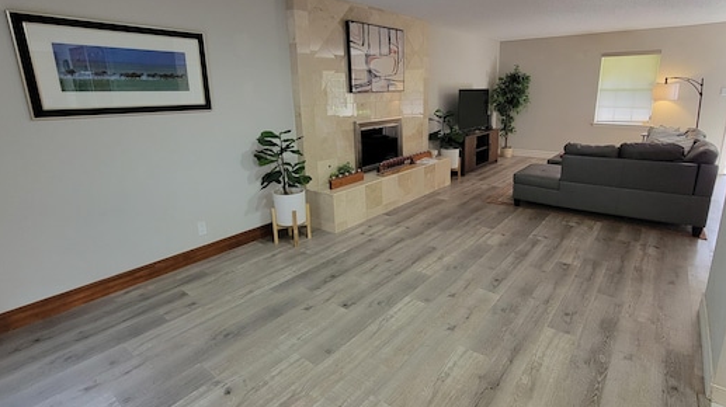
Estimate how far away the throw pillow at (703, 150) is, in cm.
342.0
